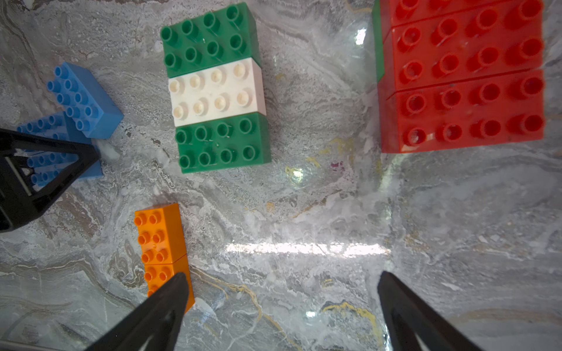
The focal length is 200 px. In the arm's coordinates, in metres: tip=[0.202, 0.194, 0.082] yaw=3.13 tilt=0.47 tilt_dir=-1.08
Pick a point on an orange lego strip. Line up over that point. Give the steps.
Orange lego strip: at (159, 222)
Going straight down, the gripper lands at: (303, 231)
Offset right in the image ≈ -0.126 m
Offset up in the image ≈ 0.004 m
Image right, in the arm's axes = (cos(yaw), sin(yaw)) = (cos(3.13), sin(3.13)) = (-1.000, 0.012)
Image up, in the arm's axes = (-sin(yaw), cos(yaw)) = (-0.012, -1.000)
Move = offset right * image right + offset up * image up = -0.126 * (-1.000, 0.012) + 0.004 * (-0.012, -1.000) = (0.126, -0.006) m
Goal = tip + move = (0.202, 0.194) + (0.126, -0.006) = (0.328, 0.188) m
Length of the move = sqrt(0.126^2 + (-0.006)^2) = 0.126 m
Lined up before moving (within 0.02 m)? 0.126 >= 0.02, so no
